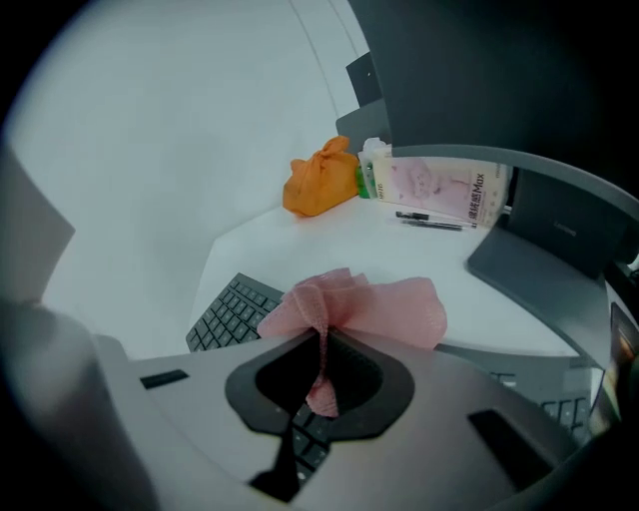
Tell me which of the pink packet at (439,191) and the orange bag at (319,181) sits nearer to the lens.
the pink packet
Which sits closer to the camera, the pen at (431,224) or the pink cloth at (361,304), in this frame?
the pink cloth
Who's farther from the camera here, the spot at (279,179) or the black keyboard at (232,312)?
the spot at (279,179)
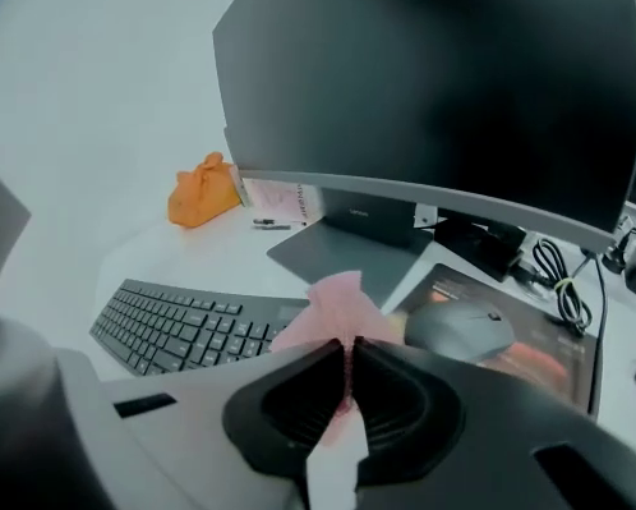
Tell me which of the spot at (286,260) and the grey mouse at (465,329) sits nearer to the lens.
the grey mouse at (465,329)
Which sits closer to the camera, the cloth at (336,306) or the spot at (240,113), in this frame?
the cloth at (336,306)
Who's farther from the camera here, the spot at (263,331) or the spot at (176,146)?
the spot at (176,146)
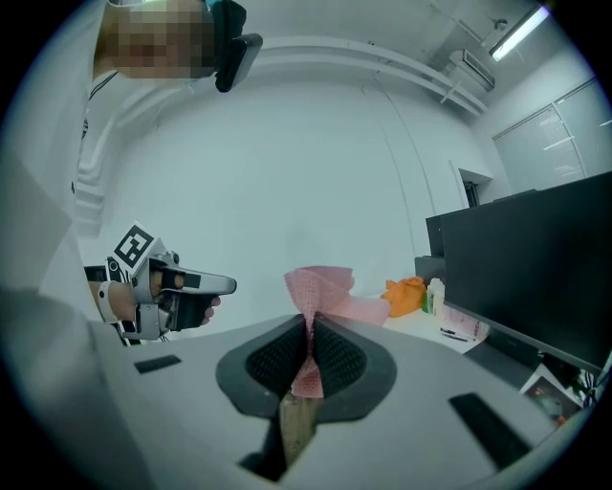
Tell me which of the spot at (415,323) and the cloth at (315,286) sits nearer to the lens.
the cloth at (315,286)
